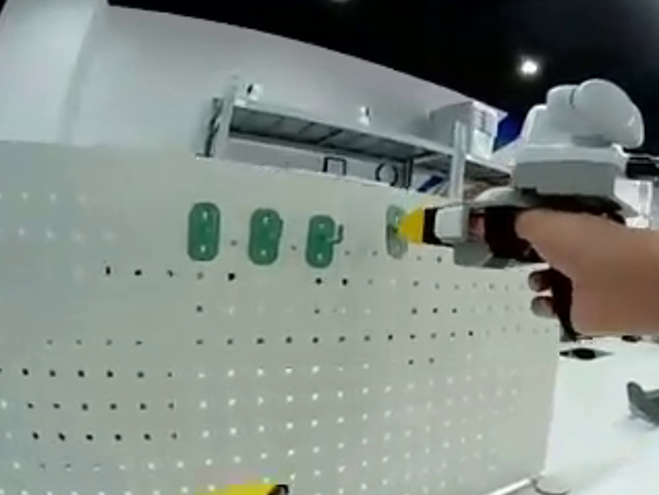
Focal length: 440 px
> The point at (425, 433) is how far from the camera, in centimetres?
Somewhere near 42.9 cm.
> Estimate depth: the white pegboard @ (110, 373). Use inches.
About 12.1 in.
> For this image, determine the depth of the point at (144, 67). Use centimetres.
The camera is 249.9 cm from the point at (144, 67).
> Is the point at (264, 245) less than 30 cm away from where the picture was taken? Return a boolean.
false
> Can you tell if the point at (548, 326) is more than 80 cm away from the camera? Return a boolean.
false
